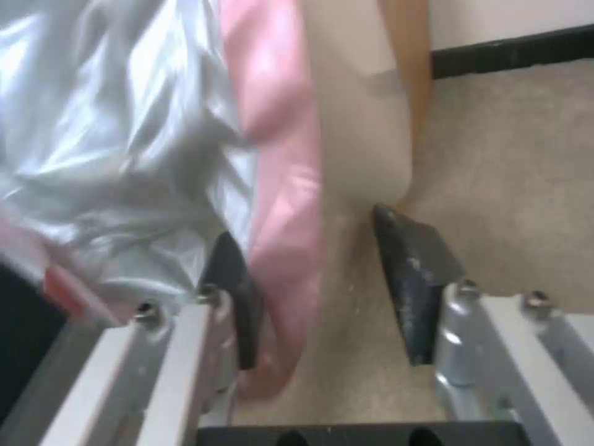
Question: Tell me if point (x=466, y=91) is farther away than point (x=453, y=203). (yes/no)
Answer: yes

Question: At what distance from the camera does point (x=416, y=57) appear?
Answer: 588 mm

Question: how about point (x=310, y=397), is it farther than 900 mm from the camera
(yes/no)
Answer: no

